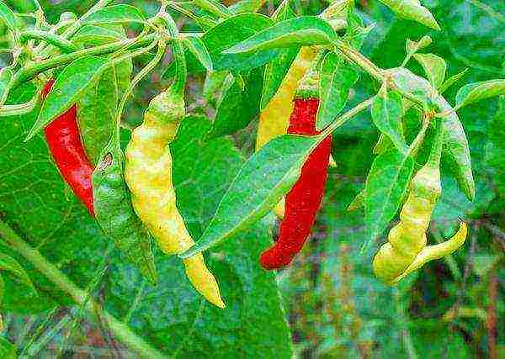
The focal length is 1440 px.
Prompt: Any idea how wide the yellow chili pepper seen at (160, 176) is? Use mm. Leave out the unit.
Response: 18

Prompt: Bigger object, the red chili pepper seen at (300, 191) or the yellow chili pepper seen at (160, 176)? answer pls
Response: yellow chili pepper

